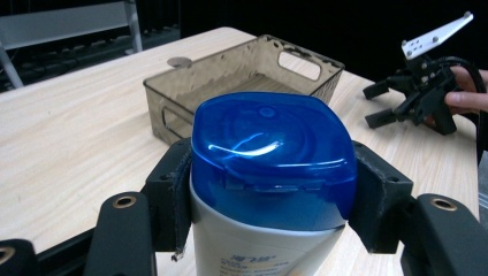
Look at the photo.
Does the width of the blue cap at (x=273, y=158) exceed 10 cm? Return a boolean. False
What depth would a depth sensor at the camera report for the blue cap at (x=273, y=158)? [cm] 6.9
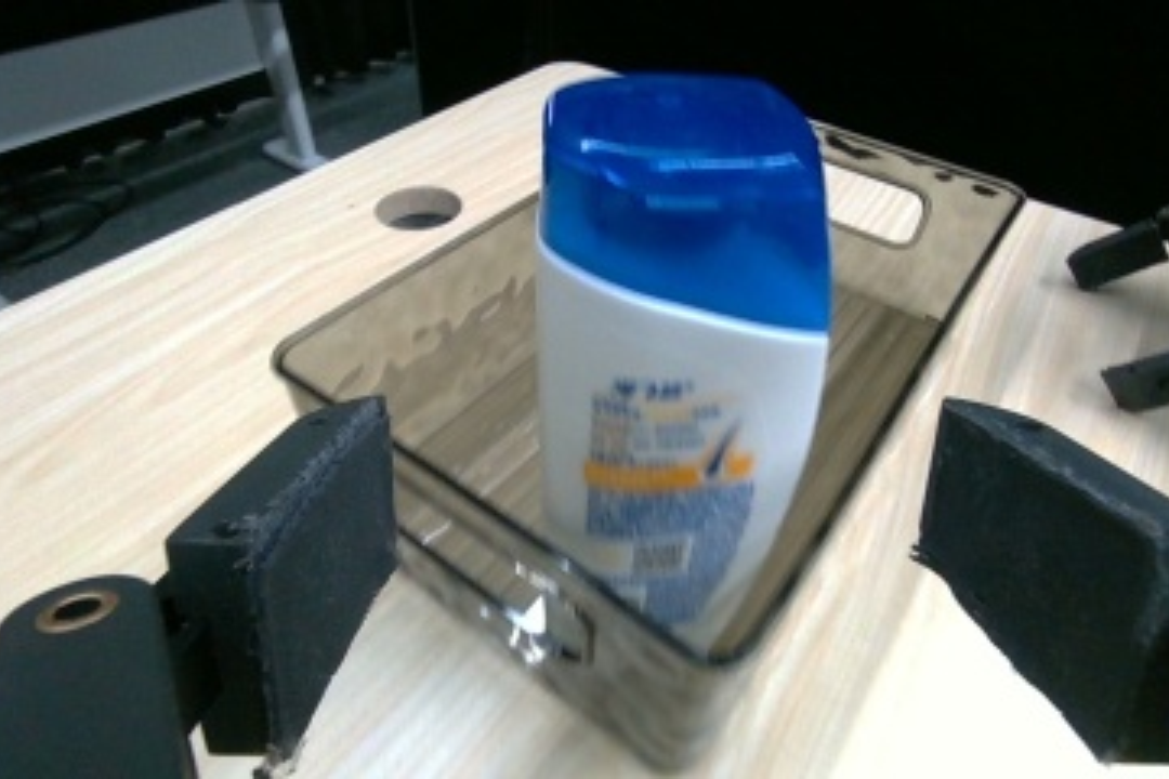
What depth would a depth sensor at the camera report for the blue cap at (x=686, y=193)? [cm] 9.9
